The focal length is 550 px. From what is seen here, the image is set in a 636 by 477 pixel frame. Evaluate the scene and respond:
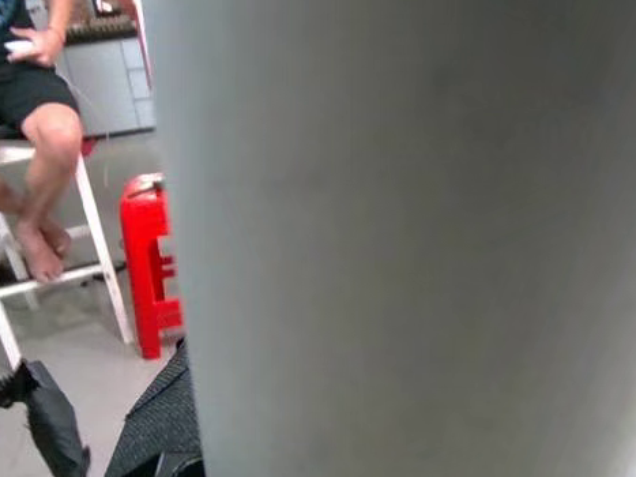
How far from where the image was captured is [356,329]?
50mm

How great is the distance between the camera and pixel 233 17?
44 millimetres

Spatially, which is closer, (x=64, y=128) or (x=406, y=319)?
(x=406, y=319)

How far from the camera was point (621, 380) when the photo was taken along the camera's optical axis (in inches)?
2.07

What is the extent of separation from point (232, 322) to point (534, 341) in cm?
2.9

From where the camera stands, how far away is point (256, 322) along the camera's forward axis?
2.12 inches

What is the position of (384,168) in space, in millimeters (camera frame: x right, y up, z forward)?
(5, 6, 44)

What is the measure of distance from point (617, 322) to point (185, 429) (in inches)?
1.95

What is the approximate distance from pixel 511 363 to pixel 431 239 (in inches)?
0.57

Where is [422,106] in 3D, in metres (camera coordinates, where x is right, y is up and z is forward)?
(0.008, 0.010, 0.042)

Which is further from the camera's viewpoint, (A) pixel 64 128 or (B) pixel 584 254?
(A) pixel 64 128

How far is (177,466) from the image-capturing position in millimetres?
64

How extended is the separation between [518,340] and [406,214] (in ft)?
0.051

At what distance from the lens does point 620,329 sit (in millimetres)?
50

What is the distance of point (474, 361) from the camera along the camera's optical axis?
0.050 meters

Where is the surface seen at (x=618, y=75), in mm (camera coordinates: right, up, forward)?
(22, 12, 41)

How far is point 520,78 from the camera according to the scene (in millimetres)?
41

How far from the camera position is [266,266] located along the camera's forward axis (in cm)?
5.1

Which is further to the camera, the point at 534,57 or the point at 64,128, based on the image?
the point at 64,128

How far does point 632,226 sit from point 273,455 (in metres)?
0.041
